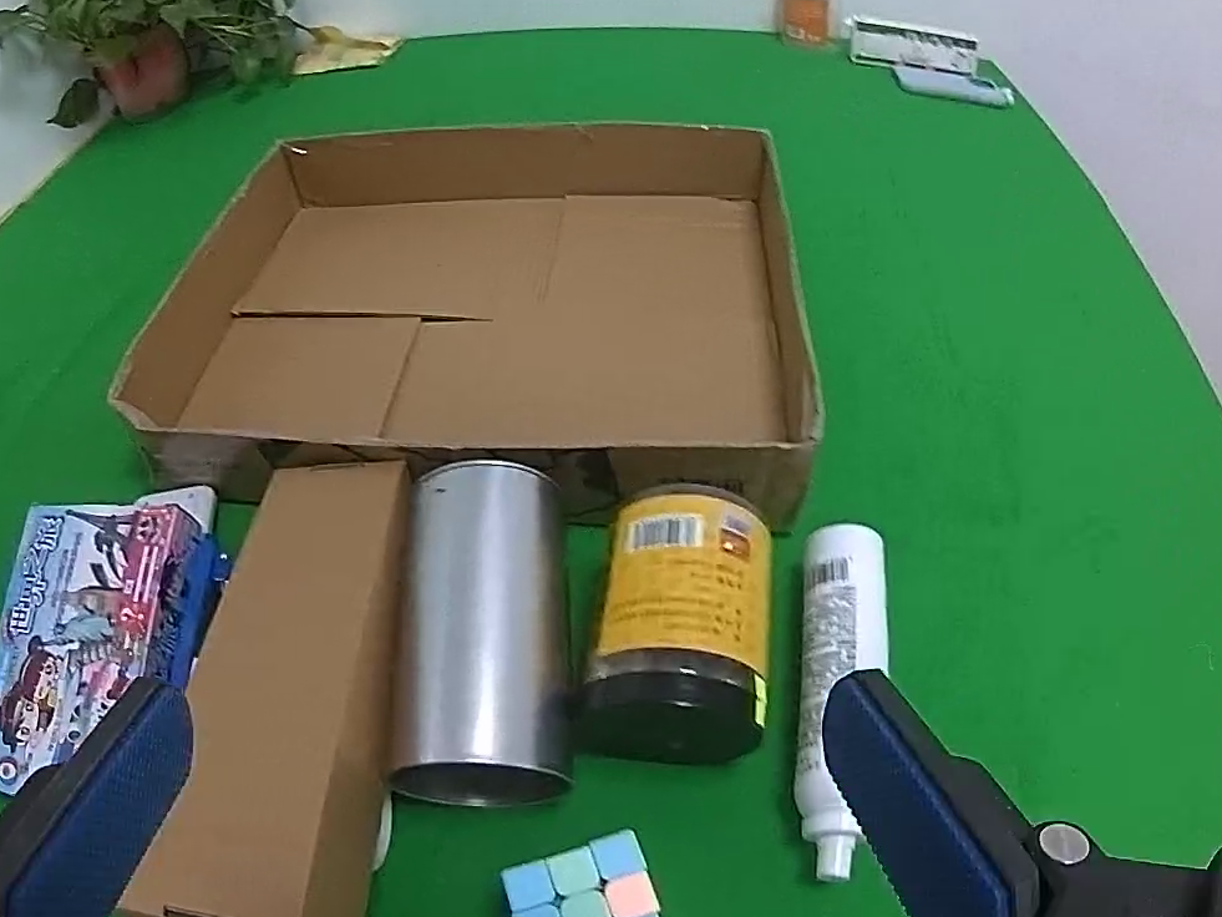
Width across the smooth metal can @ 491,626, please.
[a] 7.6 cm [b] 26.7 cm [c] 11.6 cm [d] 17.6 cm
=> a
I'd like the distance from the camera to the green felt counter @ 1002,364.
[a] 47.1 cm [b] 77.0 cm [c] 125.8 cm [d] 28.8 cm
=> a
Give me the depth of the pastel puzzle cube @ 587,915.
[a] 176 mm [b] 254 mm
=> b
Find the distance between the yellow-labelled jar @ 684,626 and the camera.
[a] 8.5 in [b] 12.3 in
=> b
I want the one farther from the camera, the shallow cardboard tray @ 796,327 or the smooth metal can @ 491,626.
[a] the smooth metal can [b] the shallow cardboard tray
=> b
